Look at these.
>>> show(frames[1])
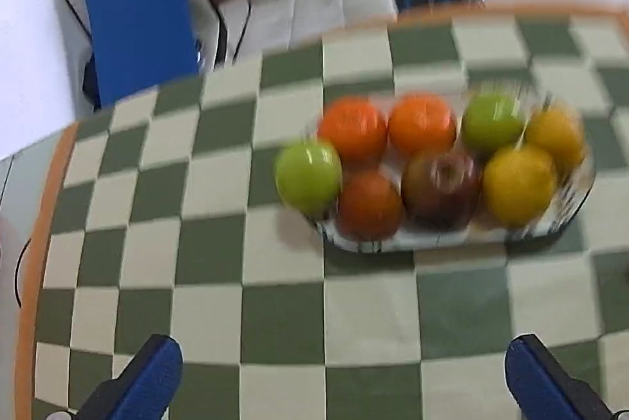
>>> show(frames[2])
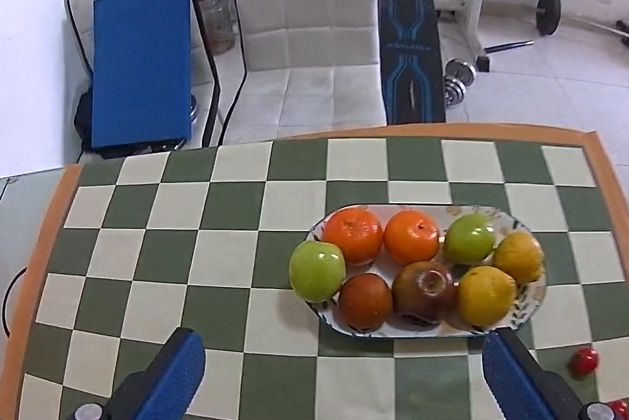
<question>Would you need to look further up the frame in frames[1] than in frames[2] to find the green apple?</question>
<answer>yes</answer>
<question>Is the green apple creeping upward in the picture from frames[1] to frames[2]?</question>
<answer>no</answer>
